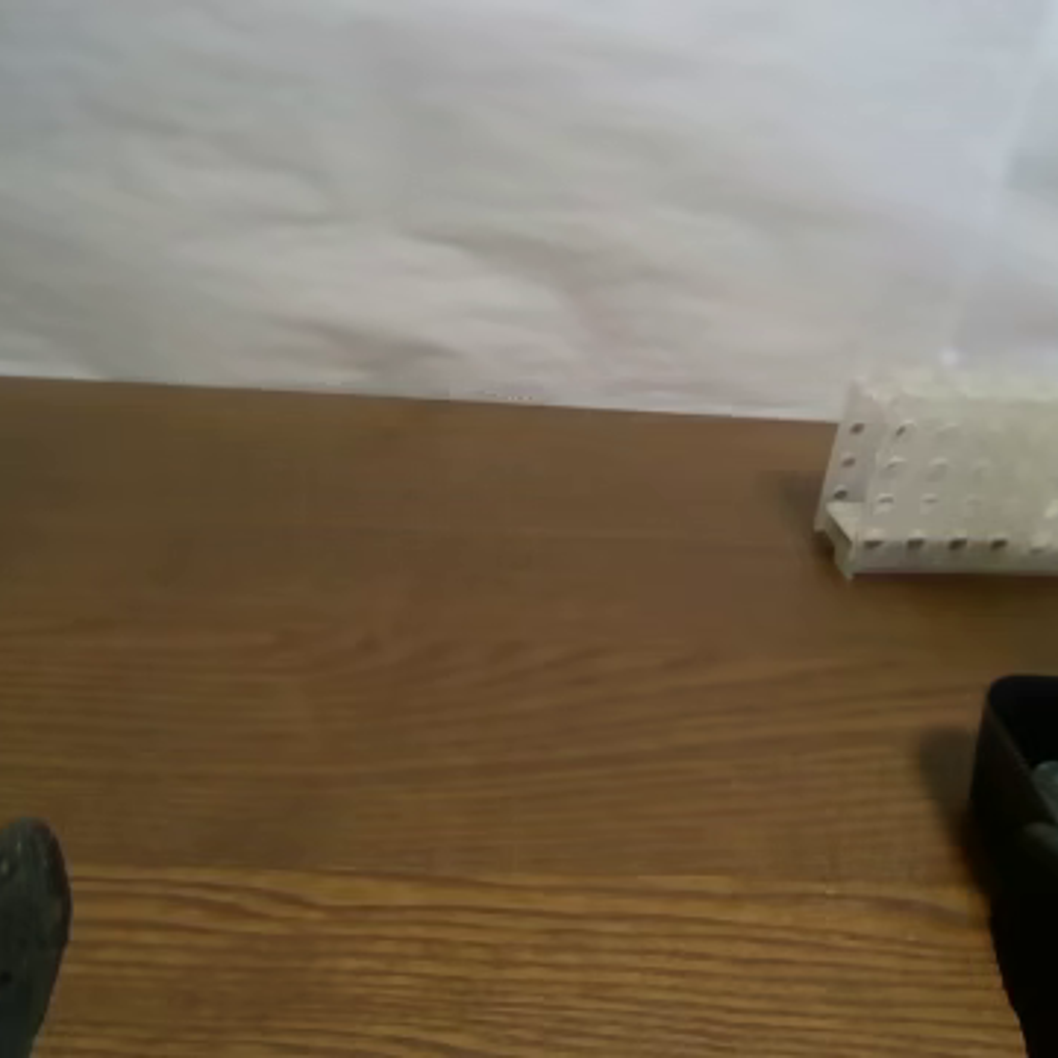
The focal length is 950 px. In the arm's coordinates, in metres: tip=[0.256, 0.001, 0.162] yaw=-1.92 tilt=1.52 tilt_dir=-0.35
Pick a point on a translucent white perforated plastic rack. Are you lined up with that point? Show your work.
Translucent white perforated plastic rack: at (1003, 474)
Where the gripper would land if lowered vertically: below the picture
Error right in the picture: about 0.227 m
Error up in the picture: about 0.349 m
Picture right, in the arm's axes = (cos(yaw), sin(yaw)) = (cos(-1.92), sin(-1.92)) = (-0.342, -0.940)
Picture up, in the arm's axes = (-sin(yaw), cos(yaw)) = (0.940, -0.342)
Move = error right * picture right + error up * picture up = 0.227 * (-0.342, -0.940) + 0.349 * (0.940, -0.342) = (0.250, -0.333) m
Target = tip + move = (0.256, 0.001) + (0.250, -0.333) = (0.506, -0.332) m
Length of the move = sqrt(0.250^2 + (-0.333)^2) = 0.416 m
Lined up (within 0.02 m)? 0.416 >= 0.02, so no
